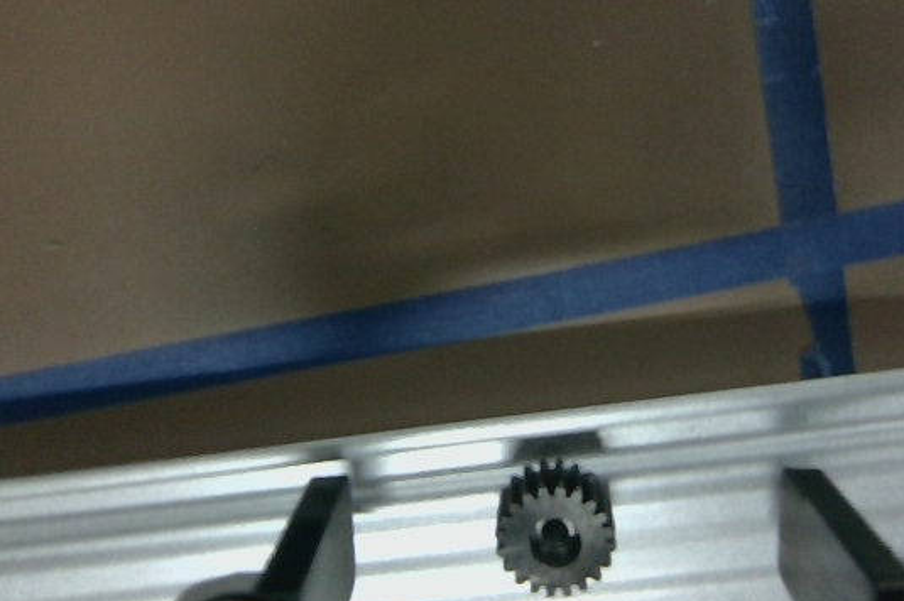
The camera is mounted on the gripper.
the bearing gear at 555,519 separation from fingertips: 0.6 in.
